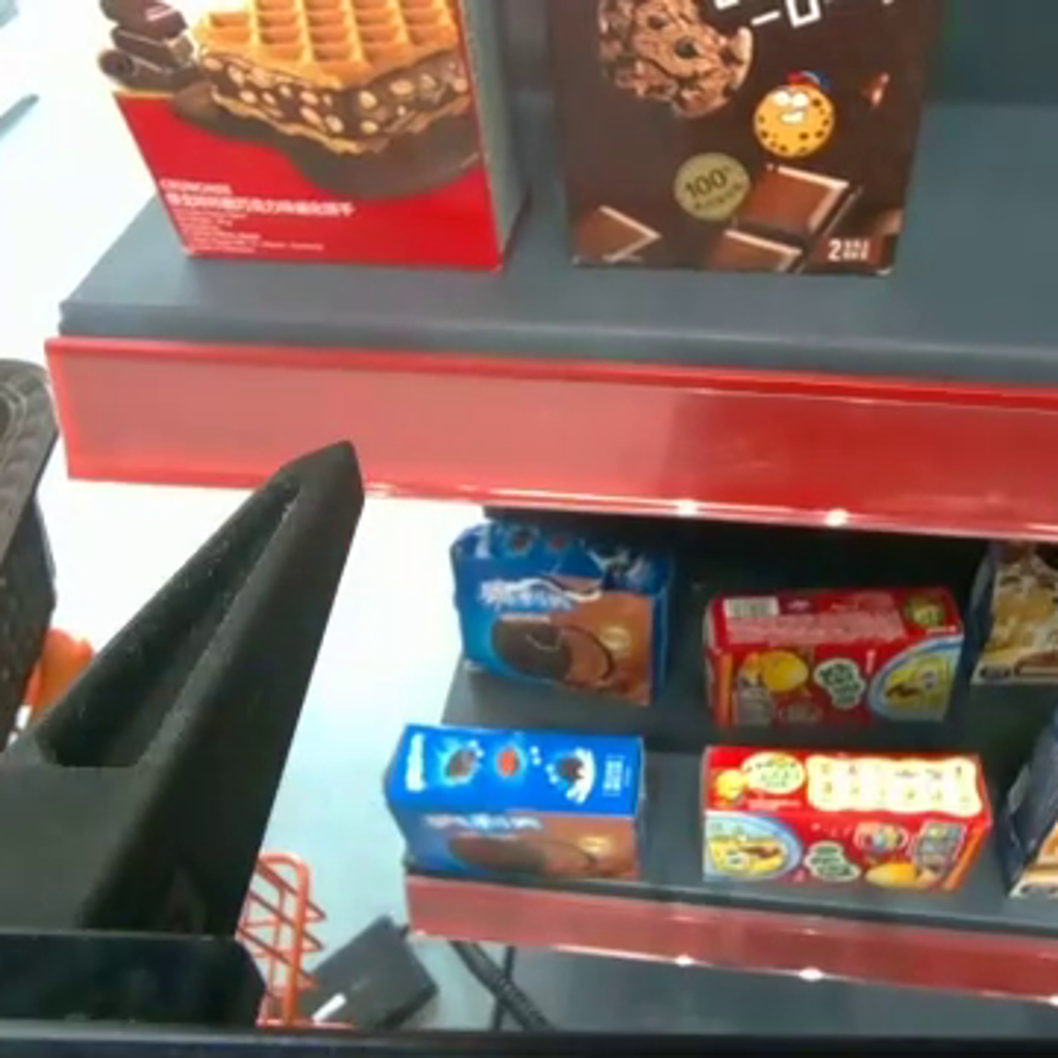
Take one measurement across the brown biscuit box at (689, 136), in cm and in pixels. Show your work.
Physical size ≈ 8.8 cm
Edges: (562, 136), (915, 136)
Apparent size = 915 - 562 = 353 px
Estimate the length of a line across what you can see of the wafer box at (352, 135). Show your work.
Physical size ≈ 9.9 cm
Edges: (133, 135), (509, 135)
Apparent size = 509 - 133 = 376 px
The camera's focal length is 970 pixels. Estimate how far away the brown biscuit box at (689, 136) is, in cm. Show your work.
Depth = focal length * physical size / apparent size = 970 * 8.8 / 353 = 24.2 cm
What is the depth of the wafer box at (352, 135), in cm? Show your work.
Depth = focal length * physical size / apparent size = 970 * 9.9 / 376 = 25.5 cm
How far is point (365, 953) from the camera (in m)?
0.962
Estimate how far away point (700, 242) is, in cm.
26.1
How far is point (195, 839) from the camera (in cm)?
8.3
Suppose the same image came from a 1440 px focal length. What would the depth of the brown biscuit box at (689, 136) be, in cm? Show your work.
Depth = focal length * physical size / apparent size = 1440 * 8.8 / 353 = 35.9 cm
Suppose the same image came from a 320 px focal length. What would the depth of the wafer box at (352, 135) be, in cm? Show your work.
Depth = focal length * physical size / apparent size = 320 * 9.9 / 376 = 8.4 cm
